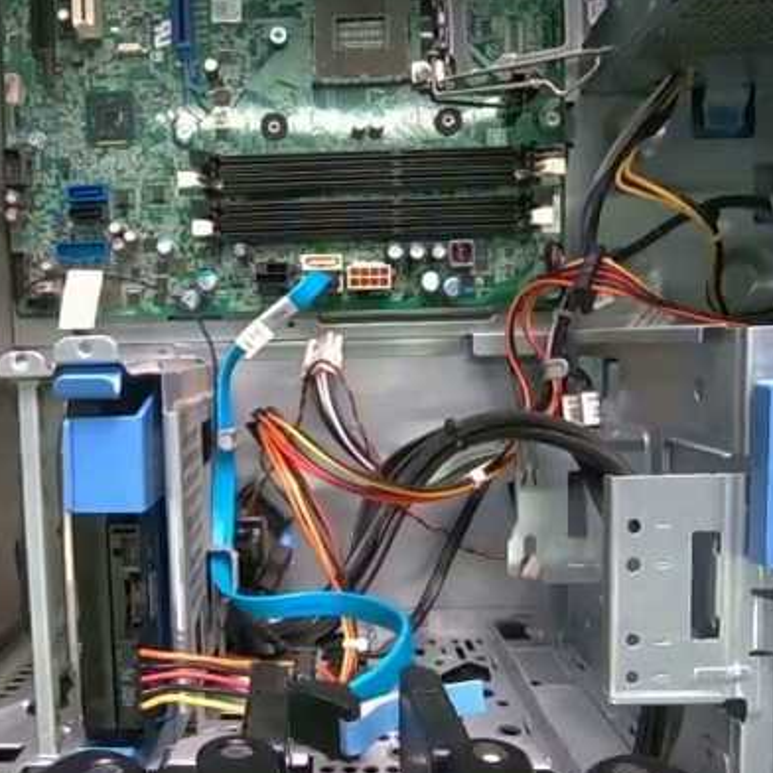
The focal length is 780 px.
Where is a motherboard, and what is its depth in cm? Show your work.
Position in the image: (229, 125)
Edge pixels: (6, 119), (564, 119)
Apparent span = 564 - 6 = 558 px
Actual span ≈ 24.3 cm
Depth = focal length * actual span / apparent span = 780 * 24.3 / 558 = 34.0 cm
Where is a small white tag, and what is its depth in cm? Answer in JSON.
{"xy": [83, 282], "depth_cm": 29.3}
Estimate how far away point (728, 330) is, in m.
0.202
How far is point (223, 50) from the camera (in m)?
0.338
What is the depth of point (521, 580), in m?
0.362
